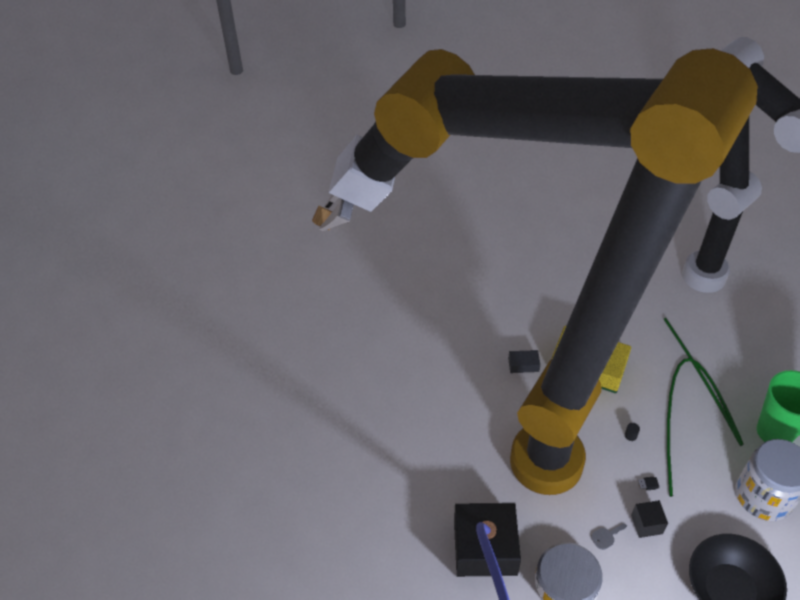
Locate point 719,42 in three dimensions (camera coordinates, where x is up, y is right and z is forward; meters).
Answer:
(0.555, 0.688, 1.960)

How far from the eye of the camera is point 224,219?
164.8 cm

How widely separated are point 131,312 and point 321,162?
46.8 cm

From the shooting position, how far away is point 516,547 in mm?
1186

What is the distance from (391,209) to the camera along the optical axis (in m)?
1.66

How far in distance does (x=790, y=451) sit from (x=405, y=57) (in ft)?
3.75

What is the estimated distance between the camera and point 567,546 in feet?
3.96

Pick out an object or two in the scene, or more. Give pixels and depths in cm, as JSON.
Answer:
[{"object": "block", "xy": [524, 361], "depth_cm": 141.5}]

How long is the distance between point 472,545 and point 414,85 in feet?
1.98

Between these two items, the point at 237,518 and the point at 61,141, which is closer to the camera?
the point at 237,518

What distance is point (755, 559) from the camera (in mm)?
1209

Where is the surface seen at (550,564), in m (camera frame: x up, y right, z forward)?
(-0.346, 0.197, 1.191)

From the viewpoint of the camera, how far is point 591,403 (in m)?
1.18

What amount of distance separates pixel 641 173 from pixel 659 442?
24.77 inches

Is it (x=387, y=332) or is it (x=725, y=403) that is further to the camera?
(x=387, y=332)

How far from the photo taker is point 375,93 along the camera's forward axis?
187.0 centimetres

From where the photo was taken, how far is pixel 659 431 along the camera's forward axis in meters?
1.35

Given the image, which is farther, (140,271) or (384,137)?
(140,271)
